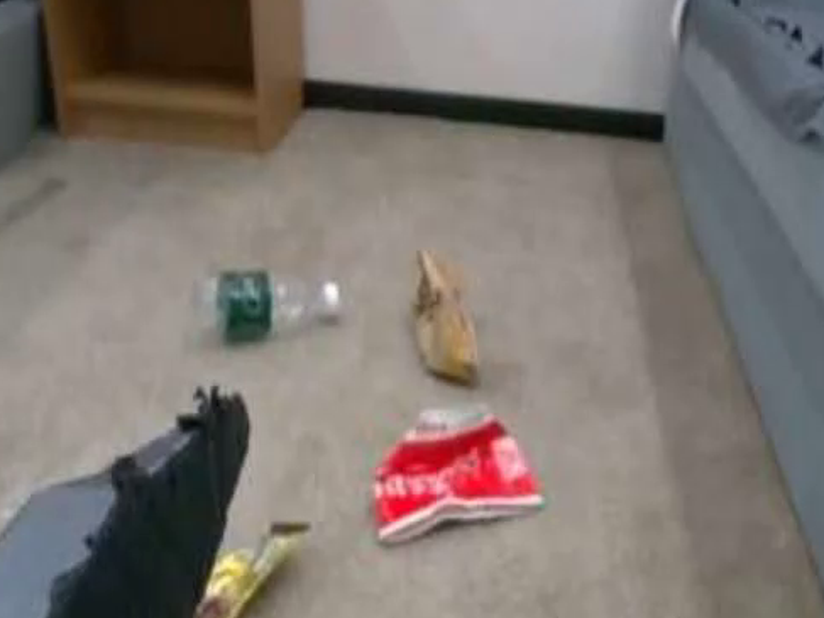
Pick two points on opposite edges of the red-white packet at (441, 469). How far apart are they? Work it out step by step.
True span ≈ 15.4 cm
Edges: (373, 485), (520, 451)
Span in the image = √((520 − 373)² + (485 − 451)²) = 151 px
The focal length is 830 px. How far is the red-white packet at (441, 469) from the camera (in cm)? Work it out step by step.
Distance = focal length × true span ÷ span in the image = 830 × 15.4 ÷ 151 = 84.6 cm
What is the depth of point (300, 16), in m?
1.790
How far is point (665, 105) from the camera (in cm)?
185.9
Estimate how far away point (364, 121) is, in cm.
180.3
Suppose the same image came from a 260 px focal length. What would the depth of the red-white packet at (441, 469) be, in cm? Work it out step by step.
Distance = focal length × true span ÷ span in the image = 260 × 15.4 ÷ 151 = 26.5 cm
